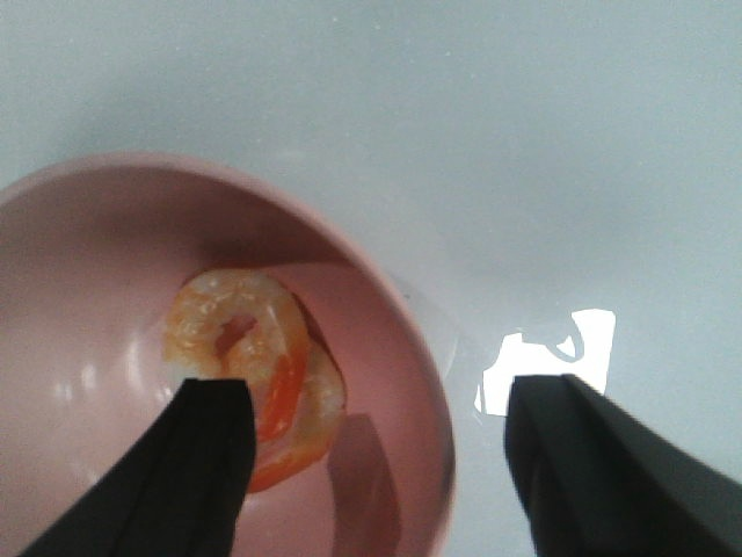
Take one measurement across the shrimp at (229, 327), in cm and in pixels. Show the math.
Physical size ≈ 4.6 cm
Edges: (183, 286), (300, 390)
Size in the image = sqrt((300 - 183)^2 + (390 - 286)^2) = 157 px
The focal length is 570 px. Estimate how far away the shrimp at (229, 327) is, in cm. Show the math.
Distance from the camera = focal length * physical size / size in the image = 570 * 4.6 / 157 = 16.7 cm
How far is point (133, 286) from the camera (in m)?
0.17
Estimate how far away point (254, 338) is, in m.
0.17
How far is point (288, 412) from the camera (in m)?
0.17
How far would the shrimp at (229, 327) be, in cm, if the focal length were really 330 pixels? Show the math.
Distance from the camera = focal length * physical size / size in the image = 330 * 4.6 / 157 = 9.7 cm
